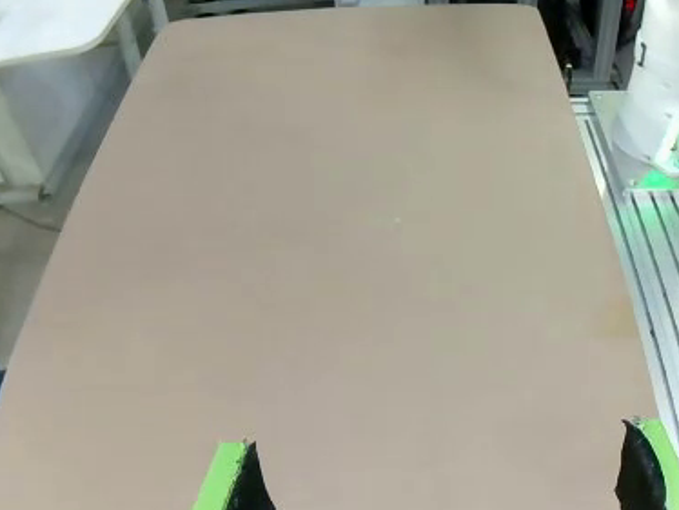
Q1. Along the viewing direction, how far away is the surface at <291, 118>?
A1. 0.807 m

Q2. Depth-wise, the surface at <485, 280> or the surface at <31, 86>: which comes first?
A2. the surface at <485, 280>

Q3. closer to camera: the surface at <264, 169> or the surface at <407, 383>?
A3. the surface at <407, 383>

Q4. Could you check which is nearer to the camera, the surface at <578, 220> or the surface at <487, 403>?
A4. the surface at <487, 403>

